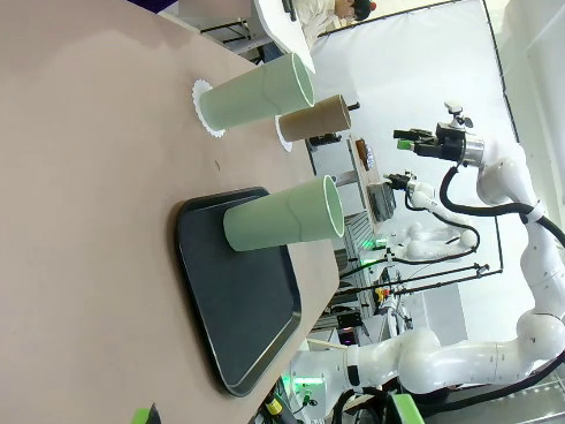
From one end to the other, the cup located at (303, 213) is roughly 171mm.
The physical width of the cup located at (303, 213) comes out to 70mm.
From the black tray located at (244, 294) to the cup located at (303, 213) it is 157mm.
